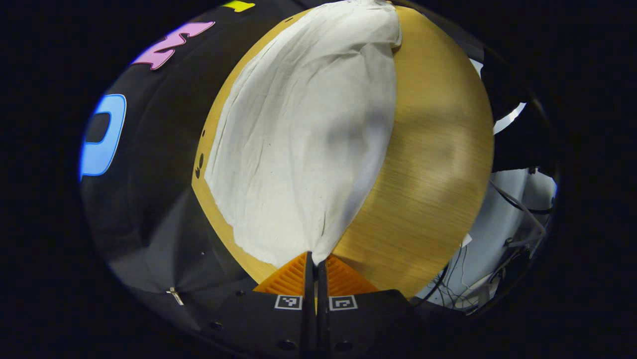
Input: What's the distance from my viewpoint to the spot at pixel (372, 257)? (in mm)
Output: Roughly 108 mm.
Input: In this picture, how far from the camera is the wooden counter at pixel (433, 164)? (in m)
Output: Roughly 0.086 m.
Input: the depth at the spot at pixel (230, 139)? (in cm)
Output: Roughly 22.9 cm.
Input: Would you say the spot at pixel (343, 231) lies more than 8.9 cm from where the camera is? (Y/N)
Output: Y.
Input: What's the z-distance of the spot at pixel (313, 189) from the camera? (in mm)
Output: Roughly 137 mm.
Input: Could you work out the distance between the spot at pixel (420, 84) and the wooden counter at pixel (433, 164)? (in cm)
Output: Roughly 7.5 cm.
